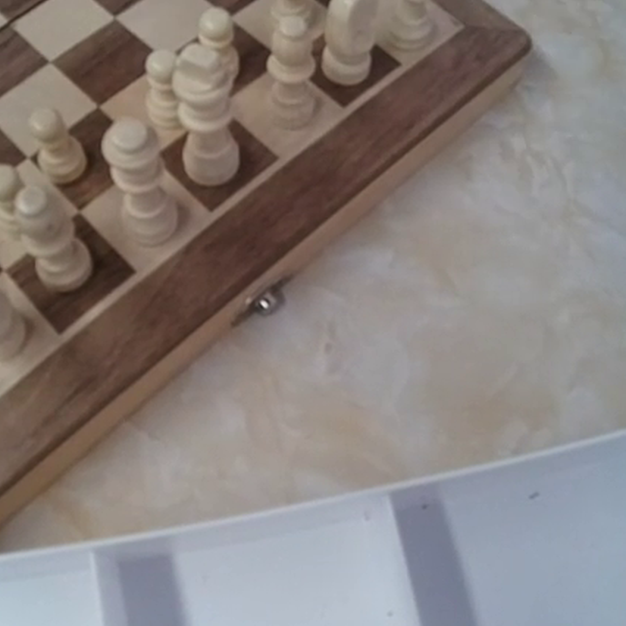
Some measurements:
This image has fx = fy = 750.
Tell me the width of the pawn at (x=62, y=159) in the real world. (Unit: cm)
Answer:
approx. 1.2 cm
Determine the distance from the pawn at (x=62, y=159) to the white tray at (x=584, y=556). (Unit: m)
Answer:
approx. 0.207 m
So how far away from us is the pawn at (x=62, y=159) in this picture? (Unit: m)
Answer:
approx. 0.234 m
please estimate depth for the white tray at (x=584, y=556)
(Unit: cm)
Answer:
approx. 21.7 cm
